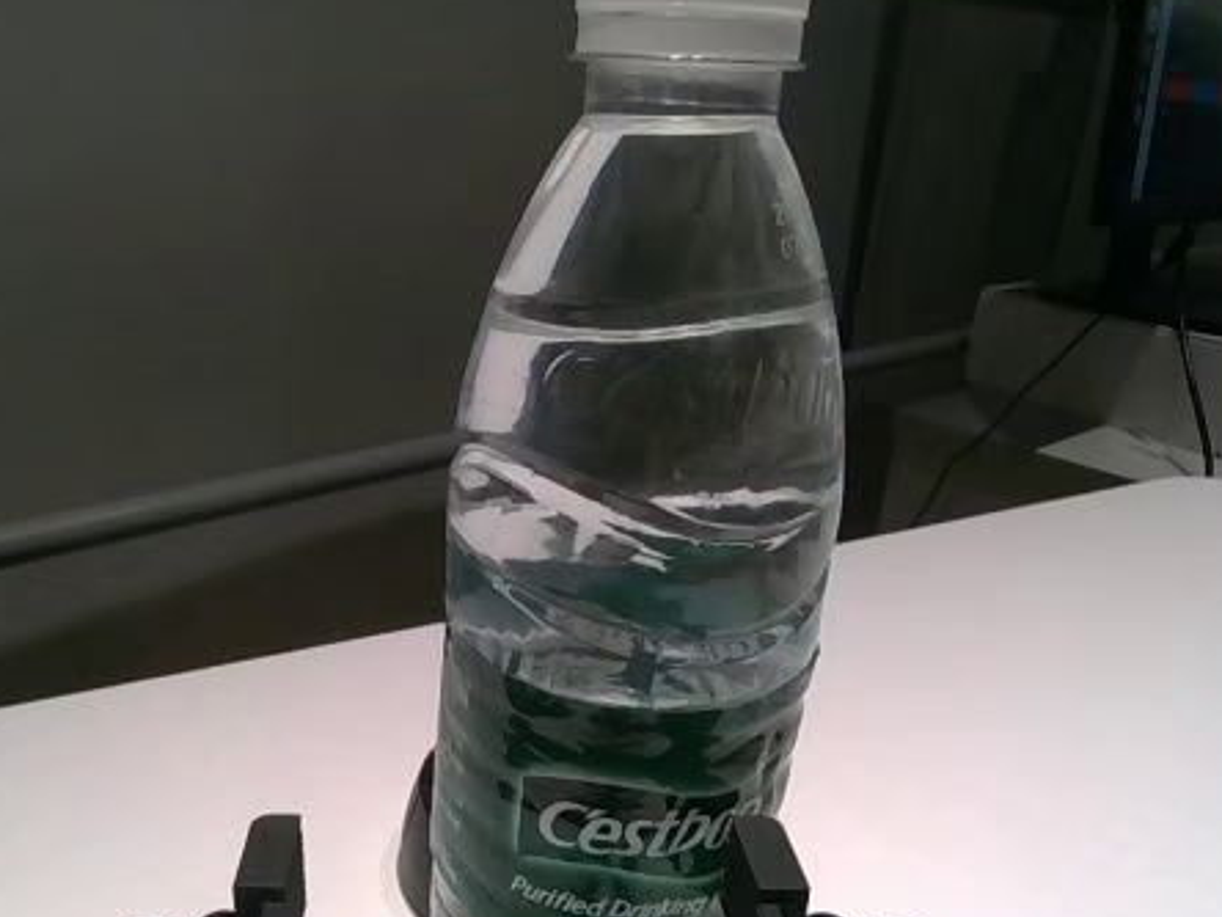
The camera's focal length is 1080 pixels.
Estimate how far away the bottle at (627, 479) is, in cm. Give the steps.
Actual size ~ 5.8 cm
Endpoints: (454, 457), (839, 506)
Apparent size = sqrt((839 - 454)**2 + (506 - 457)**2) = 388 px
Depth = focal length * actual size / apparent size = 1080 * 5.8 / 388 = 16.1 cm
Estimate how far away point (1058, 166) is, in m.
1.10
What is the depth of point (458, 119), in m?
0.89
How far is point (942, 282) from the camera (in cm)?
131.1
